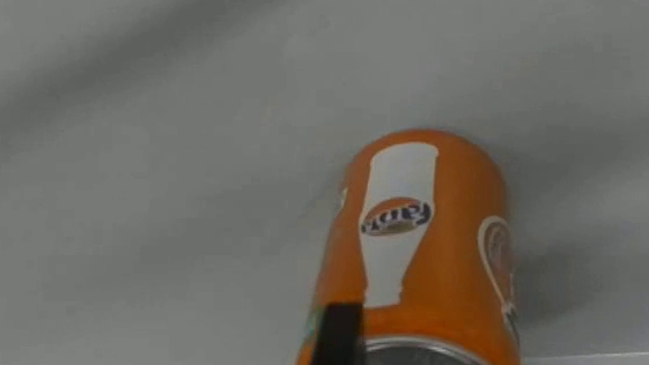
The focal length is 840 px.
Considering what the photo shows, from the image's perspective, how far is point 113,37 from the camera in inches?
10.78

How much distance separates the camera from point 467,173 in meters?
0.252

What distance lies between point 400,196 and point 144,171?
0.103 metres

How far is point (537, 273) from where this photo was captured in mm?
294

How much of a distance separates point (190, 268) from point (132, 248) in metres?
0.021

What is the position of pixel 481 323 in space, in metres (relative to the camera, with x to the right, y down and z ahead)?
(0.037, 0.034, 0.196)

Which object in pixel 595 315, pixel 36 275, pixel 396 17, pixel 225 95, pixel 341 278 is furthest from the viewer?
pixel 36 275

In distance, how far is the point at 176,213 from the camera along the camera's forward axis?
30.3cm

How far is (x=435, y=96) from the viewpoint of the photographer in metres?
0.267

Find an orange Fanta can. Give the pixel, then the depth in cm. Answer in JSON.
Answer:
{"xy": [428, 258], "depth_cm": 20.8}

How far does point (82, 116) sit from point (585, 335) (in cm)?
19.3

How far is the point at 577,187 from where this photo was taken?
0.275 metres

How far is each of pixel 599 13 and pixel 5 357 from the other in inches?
10.29

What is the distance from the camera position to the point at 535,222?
0.930 feet

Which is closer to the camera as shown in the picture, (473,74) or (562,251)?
(473,74)

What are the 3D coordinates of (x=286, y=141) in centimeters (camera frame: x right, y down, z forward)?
(-1.2, -1.3, 28.3)

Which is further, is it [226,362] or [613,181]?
[226,362]

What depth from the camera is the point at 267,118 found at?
279 millimetres
